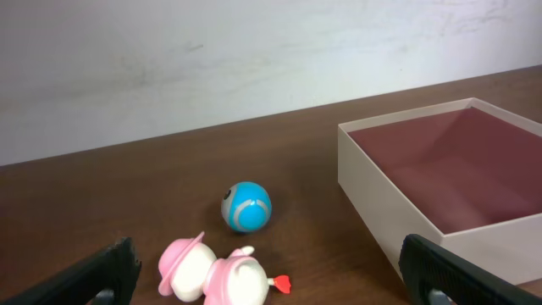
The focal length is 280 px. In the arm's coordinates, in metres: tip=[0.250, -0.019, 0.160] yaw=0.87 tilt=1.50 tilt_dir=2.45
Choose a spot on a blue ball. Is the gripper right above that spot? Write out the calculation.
Blue ball: pixel (247, 207)
Going straight down, the gripper lands: below the image
Error right in the image ≈ -0.041 m
Error up in the image ≈ 0.165 m
Image right, in the arm's axes = (cos(yaw), sin(yaw)) = (cos(0.87), sin(0.87)) = (0.645, 0.764)
Image up, in the arm's axes = (-sin(yaw), cos(yaw)) = (-0.764, 0.645)
Move = error right * image right + error up * image up = -0.041 * (0.645, 0.764) + 0.165 * (-0.764, 0.645) = (-0.153, 0.075) m
New position = tip + move = (0.250, -0.019) + (-0.153, 0.075) = (0.097, 0.056) m
Length of the move = sqrt((-0.153)^2 + 0.075^2) = 0.170 m
Lined up (within 0.02 m)? 0.170 >= 0.02, so no
